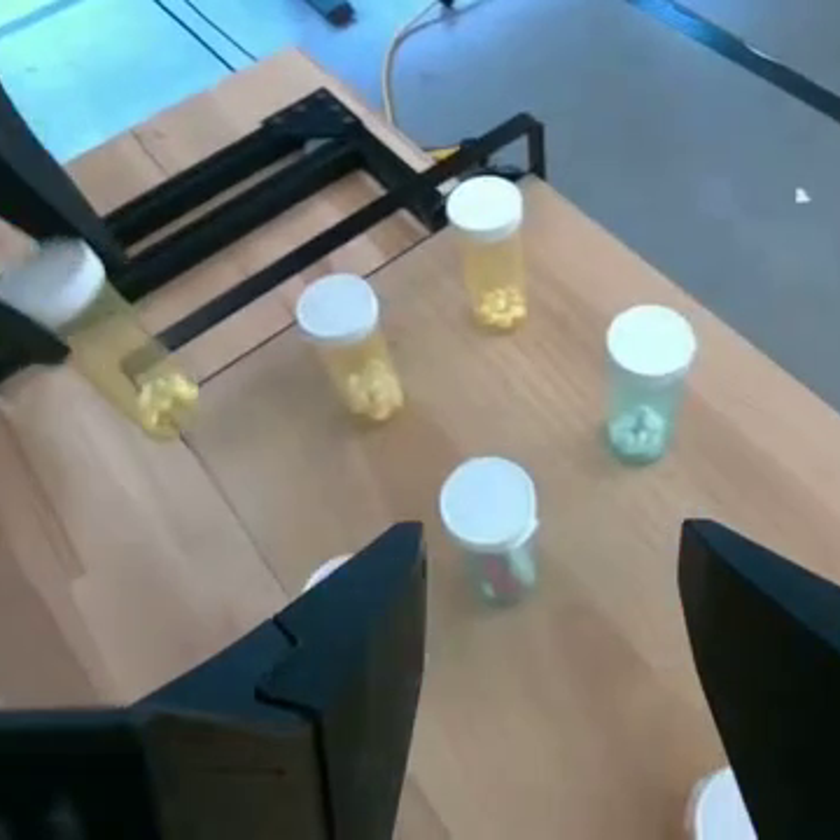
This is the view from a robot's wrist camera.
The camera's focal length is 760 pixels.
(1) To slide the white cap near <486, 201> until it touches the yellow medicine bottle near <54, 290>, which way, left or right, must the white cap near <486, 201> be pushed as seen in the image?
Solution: Left
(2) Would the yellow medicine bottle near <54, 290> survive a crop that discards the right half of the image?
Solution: Yes
